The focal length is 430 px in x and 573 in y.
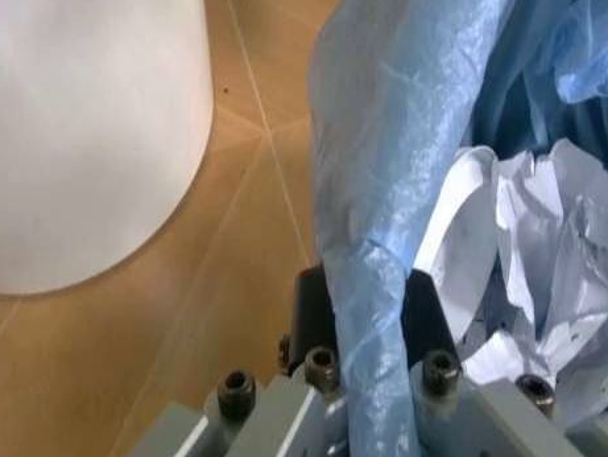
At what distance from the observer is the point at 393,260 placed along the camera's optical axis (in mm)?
98

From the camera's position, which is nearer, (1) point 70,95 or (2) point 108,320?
(1) point 70,95

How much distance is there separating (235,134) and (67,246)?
0.19 metres

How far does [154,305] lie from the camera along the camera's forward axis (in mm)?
408

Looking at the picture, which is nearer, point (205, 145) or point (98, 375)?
point (98, 375)

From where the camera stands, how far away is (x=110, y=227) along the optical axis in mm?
374

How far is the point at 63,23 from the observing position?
0.798 feet

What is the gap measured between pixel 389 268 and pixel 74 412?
1.201 ft

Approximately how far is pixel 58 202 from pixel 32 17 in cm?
12.3

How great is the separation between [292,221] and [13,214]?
0.24 metres

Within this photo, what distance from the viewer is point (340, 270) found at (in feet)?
0.32

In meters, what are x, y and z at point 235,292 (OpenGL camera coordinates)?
(-0.067, -0.047, -0.418)

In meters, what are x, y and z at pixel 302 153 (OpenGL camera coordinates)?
(-0.001, 0.063, -0.486)

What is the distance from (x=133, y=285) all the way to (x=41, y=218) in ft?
0.34

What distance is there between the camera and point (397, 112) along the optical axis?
10.3 cm

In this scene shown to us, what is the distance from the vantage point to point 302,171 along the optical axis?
1.567 feet

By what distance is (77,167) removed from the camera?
312 mm

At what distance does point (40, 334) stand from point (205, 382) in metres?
0.15

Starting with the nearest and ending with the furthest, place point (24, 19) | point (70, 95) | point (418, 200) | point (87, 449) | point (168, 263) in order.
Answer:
point (418, 200), point (24, 19), point (70, 95), point (87, 449), point (168, 263)

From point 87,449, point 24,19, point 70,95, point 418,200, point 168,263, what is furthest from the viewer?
point 168,263

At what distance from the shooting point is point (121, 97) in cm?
30.4

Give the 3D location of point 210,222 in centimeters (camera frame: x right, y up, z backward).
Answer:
(-9.6, 0.4, -44.3)
